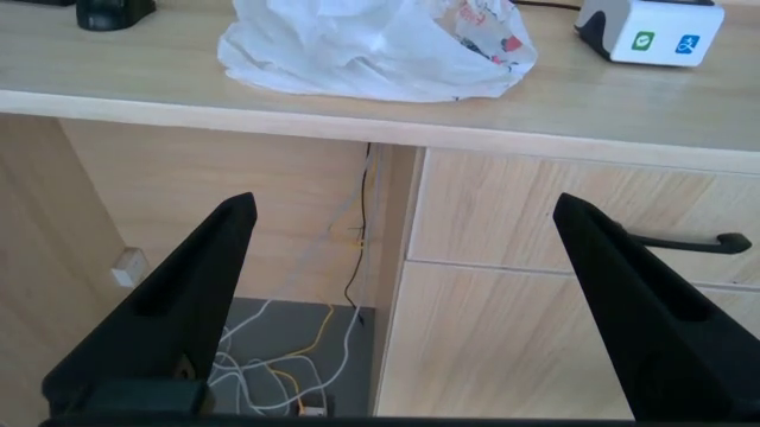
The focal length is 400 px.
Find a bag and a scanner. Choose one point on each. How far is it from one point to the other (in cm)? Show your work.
Bag: at (369, 48), depth ≈ 24.7 cm
Scanner: at (652, 27), depth ≈ 39.7 cm
Difference in the image plane ≈ 29.0 cm
Depth difference = 39.7 - 24.7 = 15.0 cm
Straight-line distance = √(difference in the image plane² + depth difference²) = √(29.0² + 15.0²) = 32.6 cm
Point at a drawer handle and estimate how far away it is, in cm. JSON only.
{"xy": [682, 242], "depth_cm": 34.8}
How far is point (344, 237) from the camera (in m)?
1.07
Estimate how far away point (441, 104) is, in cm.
31.7
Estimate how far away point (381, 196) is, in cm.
96.1
